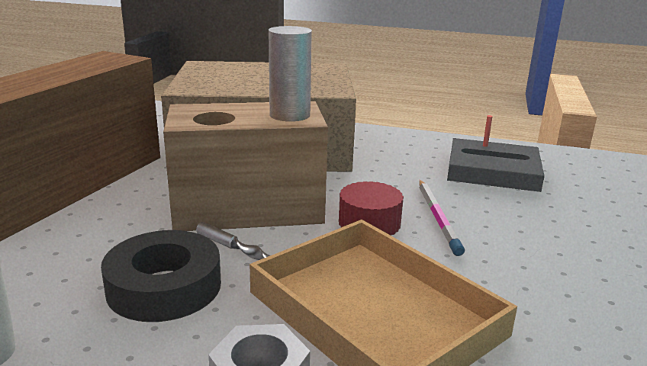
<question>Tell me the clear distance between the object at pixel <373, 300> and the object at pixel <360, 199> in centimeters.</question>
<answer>0.9</answer>
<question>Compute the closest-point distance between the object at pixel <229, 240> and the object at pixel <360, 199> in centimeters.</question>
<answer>5.9</answer>
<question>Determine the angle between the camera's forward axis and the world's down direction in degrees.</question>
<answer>65</answer>
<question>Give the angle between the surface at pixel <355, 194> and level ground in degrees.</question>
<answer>0</answer>
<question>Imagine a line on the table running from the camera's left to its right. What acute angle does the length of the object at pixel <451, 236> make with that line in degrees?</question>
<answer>85</answer>
